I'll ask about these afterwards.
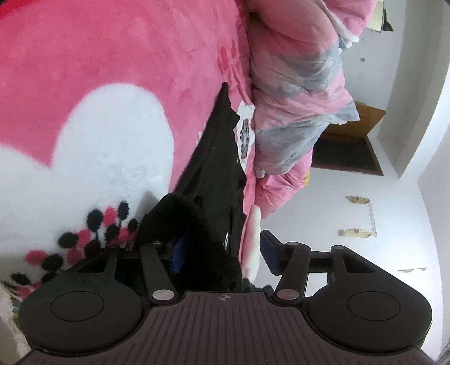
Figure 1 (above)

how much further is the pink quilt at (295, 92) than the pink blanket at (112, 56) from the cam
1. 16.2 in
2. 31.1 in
1.
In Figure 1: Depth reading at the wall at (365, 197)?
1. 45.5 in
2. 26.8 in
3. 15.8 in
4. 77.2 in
4.
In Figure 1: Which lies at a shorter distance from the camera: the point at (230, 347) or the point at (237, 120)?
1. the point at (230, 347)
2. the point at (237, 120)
1.
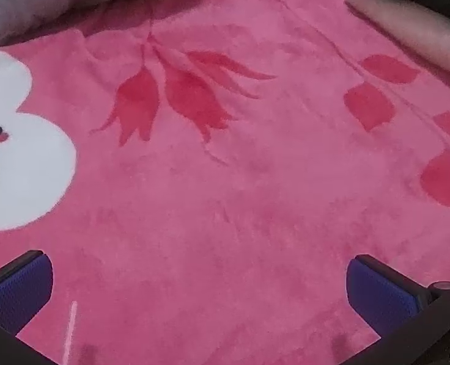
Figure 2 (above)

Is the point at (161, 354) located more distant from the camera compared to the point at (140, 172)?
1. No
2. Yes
1.
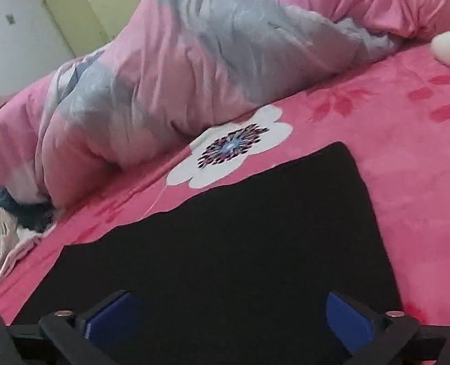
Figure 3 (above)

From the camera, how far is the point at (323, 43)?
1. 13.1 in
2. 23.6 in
2.
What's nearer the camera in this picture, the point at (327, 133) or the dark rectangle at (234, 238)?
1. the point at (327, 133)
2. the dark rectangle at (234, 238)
2.
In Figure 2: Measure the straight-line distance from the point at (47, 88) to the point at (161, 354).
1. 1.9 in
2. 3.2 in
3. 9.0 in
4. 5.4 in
3.
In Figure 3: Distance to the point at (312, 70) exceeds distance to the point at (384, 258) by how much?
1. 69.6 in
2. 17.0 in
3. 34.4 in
2.
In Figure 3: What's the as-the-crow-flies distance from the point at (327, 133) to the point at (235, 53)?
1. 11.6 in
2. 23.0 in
1.
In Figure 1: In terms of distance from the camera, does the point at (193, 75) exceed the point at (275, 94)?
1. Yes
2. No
2.
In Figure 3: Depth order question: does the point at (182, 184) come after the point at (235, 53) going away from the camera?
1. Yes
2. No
2.
